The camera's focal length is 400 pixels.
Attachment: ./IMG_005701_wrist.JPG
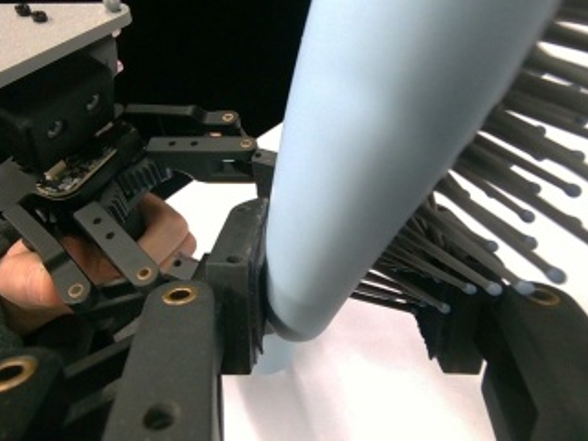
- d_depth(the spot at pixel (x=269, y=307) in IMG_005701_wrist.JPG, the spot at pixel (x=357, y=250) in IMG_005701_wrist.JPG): 2.6 centimetres
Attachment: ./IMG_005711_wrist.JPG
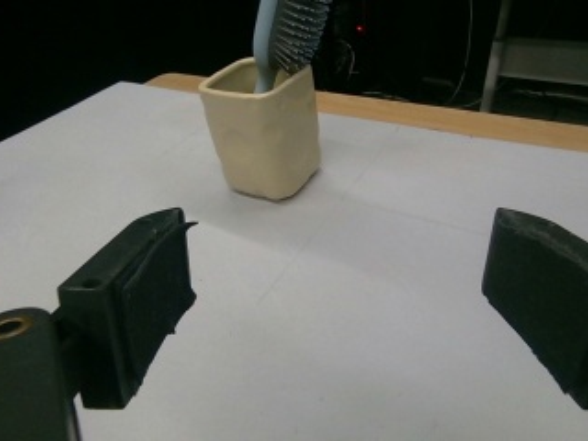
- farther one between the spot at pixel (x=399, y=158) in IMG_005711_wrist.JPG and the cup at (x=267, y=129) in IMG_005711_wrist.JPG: the spot at pixel (x=399, y=158) in IMG_005711_wrist.JPG
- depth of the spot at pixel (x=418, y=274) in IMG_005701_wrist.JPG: 8.2 centimetres
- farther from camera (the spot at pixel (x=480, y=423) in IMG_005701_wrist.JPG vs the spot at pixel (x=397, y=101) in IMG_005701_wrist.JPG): the spot at pixel (x=480, y=423) in IMG_005701_wrist.JPG
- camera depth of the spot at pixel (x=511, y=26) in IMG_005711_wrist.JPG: 144.8 centimetres
